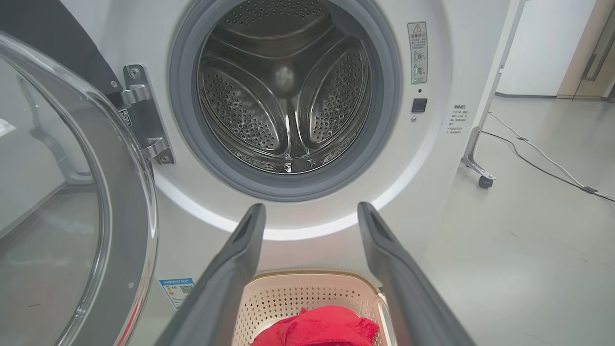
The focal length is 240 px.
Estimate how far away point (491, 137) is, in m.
1.513
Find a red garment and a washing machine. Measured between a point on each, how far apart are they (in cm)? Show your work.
Red garment: at (327, 326), depth ≈ 35.7 cm
Washing machine: at (197, 108), depth ≈ 33.0 cm
Offset across the image ≈ 37.0 cm
Depth offset = 35.7 − 33.0 = 2.7 cm
Straight-line distance = √(offset across the image² + depth offset²) = √(37.0² + 2.7²) = 37.1 cm
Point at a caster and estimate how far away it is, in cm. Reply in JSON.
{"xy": [485, 183], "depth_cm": 98.5}
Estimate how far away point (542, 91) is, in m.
2.554
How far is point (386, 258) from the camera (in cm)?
7.3
